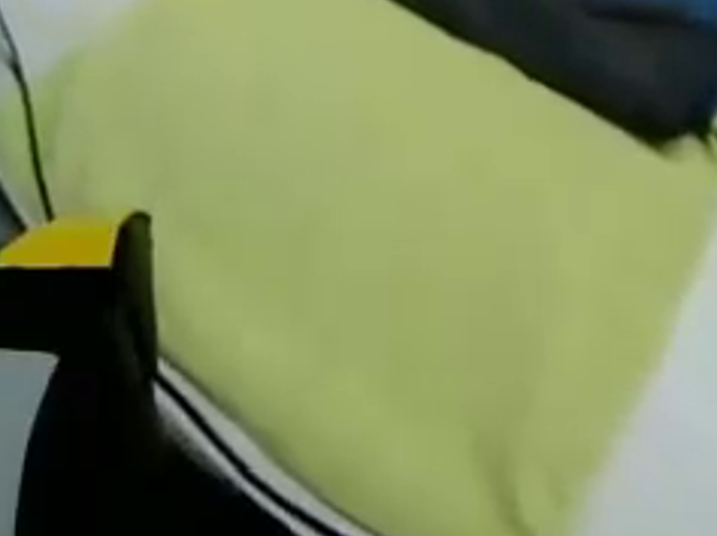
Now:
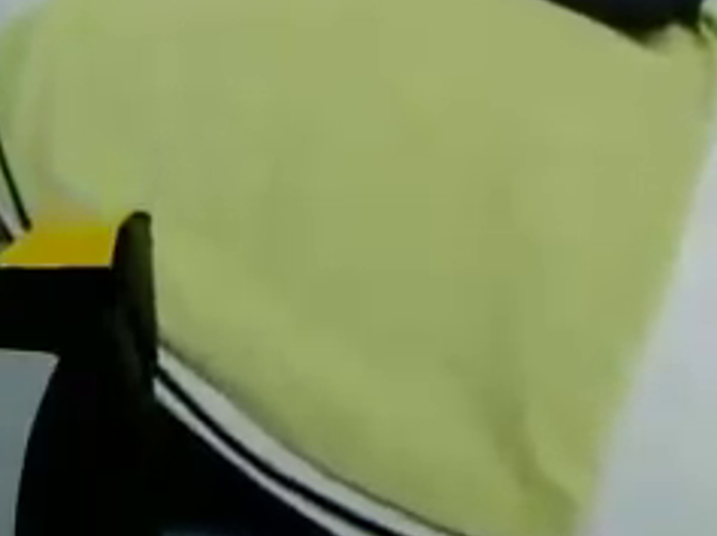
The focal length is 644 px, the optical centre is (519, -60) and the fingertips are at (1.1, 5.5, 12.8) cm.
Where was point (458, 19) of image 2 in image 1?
[485, 111]
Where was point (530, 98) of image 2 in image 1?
[548, 193]
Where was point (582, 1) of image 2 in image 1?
[604, 105]
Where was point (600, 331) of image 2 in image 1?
[588, 406]
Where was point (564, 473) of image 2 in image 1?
[544, 523]
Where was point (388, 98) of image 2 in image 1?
[416, 179]
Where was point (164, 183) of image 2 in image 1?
[194, 227]
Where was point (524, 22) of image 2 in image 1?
[548, 121]
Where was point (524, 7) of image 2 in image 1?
[550, 106]
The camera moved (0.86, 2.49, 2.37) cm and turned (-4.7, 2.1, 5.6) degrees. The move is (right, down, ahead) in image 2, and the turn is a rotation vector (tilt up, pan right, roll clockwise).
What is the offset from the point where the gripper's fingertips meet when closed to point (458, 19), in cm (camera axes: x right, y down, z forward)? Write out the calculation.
Match in image 1: (485, 111)
Lens distortion: too large to triangulate
Depth ≈ 30.3 cm
Right of the camera = (x − centre x) × depth / focal length = (458 − 519) × 30.3 / 644 = -2.9 cm
Down from the camera = (y − centre y) × depth / focal length = (19 − (-60)) × 30.3 / 644 = 3.7 cm
Offset = (right, down, depth) − fingertips = (-2.9, 3.7, 30.3) − (1.1, 5.5, 12.8) = (-4.0, -1.8, 17.5) cm
Between the fingers? no
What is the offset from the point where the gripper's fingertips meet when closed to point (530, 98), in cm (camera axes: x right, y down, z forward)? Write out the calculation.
Match in image 1: (548, 193)
Lens distortion: too large to triangulate
Depth ≈ 26.7 cm
Right of the camera ≈ 0.5 cm
Down from the camera ≈ 6.7 cm
Offset = (right, down, depth) − fingertips = (0.5, 6.7, 26.7) − (1.1, 5.5, 12.8) = (-0.6, 1.2, 13.9) cm
Between the fingers? no
